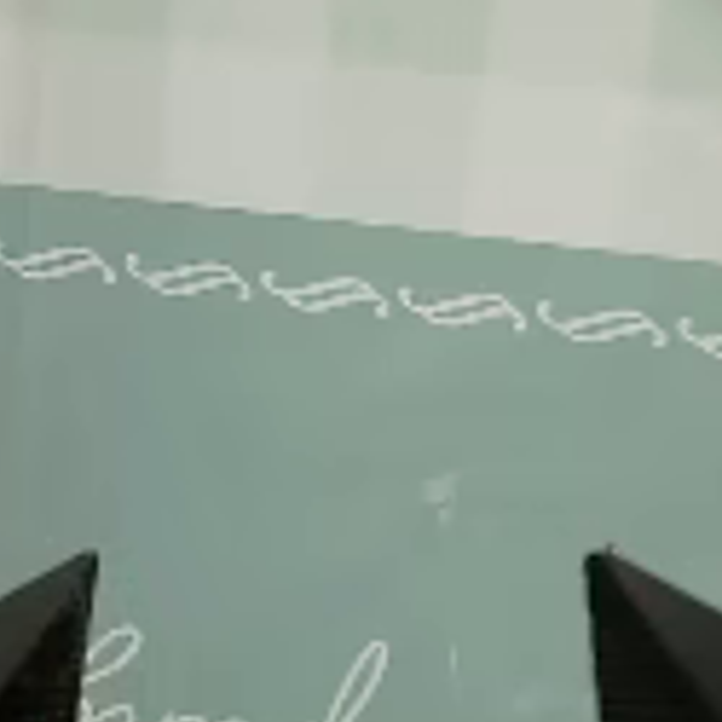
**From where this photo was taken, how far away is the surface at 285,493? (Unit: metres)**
around 0.350 m

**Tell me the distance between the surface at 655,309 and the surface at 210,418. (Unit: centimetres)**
around 11.9 cm

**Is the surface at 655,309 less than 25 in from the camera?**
yes

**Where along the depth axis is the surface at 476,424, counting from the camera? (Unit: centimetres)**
around 34.6 cm

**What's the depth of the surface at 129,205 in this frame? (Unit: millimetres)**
around 342 mm

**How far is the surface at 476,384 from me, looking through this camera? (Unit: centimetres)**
around 34.5 cm

